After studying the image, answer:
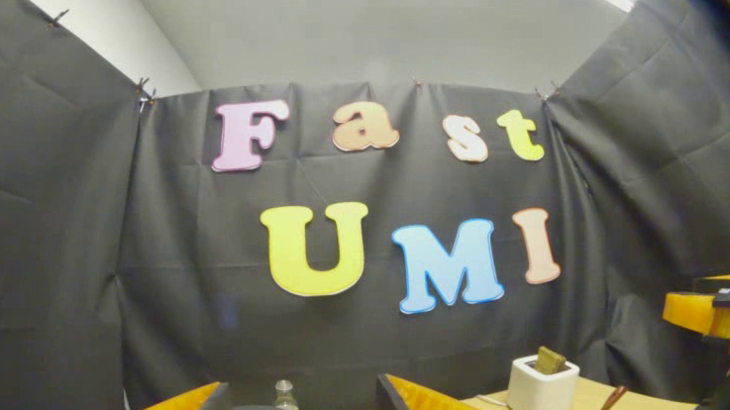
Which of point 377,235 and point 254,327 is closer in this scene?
point 254,327

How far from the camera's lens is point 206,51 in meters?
2.26

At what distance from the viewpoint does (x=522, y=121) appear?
4.281 feet

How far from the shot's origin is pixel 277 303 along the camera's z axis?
911 millimetres

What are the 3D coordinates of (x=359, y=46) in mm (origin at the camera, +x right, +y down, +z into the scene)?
(11, -1550, 2411)

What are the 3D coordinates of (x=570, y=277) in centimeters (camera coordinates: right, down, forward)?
(81.4, 29.2, 101.3)

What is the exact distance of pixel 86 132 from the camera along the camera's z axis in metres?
0.76

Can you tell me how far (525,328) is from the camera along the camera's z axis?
945 mm

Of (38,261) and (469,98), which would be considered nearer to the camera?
(38,261)

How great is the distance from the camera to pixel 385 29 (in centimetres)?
221.3

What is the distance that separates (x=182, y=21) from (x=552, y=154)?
8.903ft

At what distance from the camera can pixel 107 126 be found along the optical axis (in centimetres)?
87.9

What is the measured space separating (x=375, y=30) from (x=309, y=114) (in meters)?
1.62

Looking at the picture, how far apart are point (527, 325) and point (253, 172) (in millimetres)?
1168

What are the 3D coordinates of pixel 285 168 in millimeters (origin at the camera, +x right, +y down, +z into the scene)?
(-279, -149, 1093)

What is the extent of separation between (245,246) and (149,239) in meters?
0.36

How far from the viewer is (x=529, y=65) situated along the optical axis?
251.4 cm

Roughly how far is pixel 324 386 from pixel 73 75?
4.908 ft

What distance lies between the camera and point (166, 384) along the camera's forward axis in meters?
0.74

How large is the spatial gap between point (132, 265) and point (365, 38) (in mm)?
2482

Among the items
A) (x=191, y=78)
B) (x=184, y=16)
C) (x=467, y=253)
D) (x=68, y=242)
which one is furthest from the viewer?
(x=191, y=78)

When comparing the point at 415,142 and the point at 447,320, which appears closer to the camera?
the point at 447,320

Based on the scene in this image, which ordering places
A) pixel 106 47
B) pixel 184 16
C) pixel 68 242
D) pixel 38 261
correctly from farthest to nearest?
pixel 184 16
pixel 106 47
pixel 68 242
pixel 38 261
